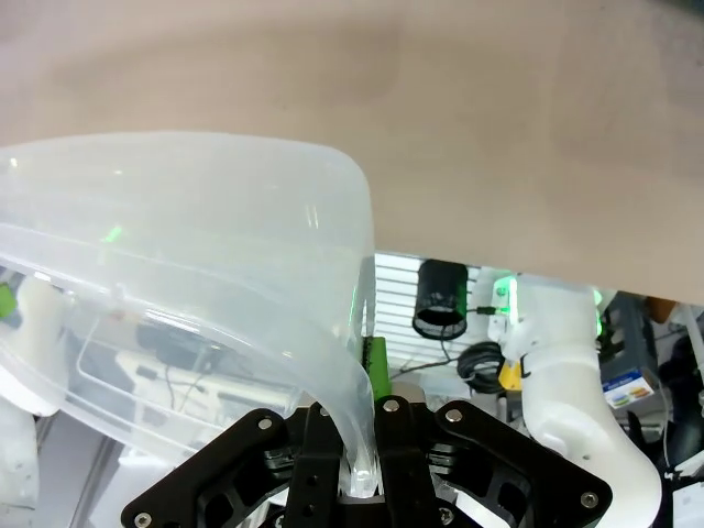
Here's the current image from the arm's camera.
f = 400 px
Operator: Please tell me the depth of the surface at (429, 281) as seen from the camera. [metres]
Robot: Roughly 0.583 m
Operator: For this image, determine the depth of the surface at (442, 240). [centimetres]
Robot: Roughly 38.1 cm
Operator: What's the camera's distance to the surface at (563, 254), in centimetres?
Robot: Roughly 36.0 cm
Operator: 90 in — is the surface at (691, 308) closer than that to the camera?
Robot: Yes
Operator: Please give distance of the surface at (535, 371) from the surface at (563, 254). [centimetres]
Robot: Roughly 16.6 cm
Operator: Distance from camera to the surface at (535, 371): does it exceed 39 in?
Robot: No
